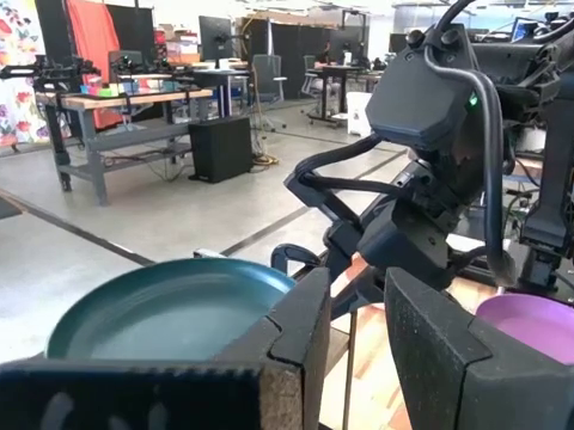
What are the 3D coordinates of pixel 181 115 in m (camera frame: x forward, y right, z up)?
(4.166, -1.090, 1.040)

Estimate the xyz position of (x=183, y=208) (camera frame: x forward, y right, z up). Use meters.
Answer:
(3.387, -0.866, 0.055)

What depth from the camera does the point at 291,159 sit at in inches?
187.96

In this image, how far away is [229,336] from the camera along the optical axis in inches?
12.96

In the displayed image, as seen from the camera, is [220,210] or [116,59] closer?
[220,210]

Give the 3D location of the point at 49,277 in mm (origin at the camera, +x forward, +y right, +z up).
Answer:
(2417, -1392, -371)

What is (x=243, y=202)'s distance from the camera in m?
3.502

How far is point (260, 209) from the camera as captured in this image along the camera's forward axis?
3354 mm

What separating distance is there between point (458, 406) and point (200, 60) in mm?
5344

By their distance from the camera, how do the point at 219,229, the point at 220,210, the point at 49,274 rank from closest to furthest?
the point at 49,274
the point at 219,229
the point at 220,210

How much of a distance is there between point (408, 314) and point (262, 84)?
5.544m

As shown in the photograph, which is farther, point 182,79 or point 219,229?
point 182,79

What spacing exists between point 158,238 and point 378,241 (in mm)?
2795

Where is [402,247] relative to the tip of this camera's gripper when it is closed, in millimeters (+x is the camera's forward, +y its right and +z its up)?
(131, 52, -1)

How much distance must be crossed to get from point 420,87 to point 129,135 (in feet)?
12.233

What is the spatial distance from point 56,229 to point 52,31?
9.229ft

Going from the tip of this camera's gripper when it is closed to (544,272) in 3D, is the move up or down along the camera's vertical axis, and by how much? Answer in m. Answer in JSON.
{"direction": "down", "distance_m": 0.081}

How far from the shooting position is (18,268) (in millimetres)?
2526

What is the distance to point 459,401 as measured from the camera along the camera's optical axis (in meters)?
0.058

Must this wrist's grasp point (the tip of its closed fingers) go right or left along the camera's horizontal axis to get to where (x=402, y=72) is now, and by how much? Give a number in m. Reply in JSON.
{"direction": "right", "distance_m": 0.050}

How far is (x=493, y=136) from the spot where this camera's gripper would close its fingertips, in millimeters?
153

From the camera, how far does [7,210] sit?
336.3 cm

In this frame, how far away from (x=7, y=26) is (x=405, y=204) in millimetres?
5567

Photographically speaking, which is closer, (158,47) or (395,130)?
(395,130)

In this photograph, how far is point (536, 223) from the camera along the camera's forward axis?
59.8 cm

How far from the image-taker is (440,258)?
0.243 meters

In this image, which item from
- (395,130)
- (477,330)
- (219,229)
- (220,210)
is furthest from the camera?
(220,210)
